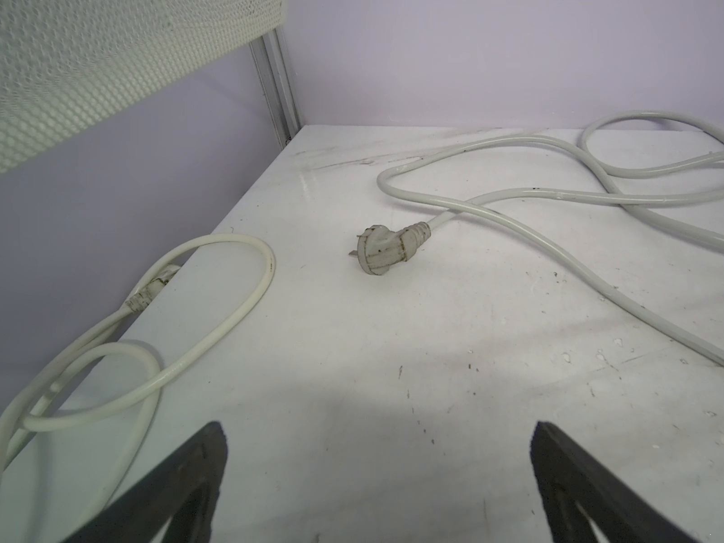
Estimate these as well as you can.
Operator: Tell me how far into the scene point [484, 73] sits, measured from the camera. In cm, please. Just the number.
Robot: 36.0
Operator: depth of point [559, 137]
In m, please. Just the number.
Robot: 0.323
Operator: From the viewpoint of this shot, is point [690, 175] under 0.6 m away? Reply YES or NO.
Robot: YES
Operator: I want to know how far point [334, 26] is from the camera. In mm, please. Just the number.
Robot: 380
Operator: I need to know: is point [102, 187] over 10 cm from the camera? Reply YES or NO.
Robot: YES
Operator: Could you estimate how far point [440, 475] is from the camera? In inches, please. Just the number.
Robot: 5.7
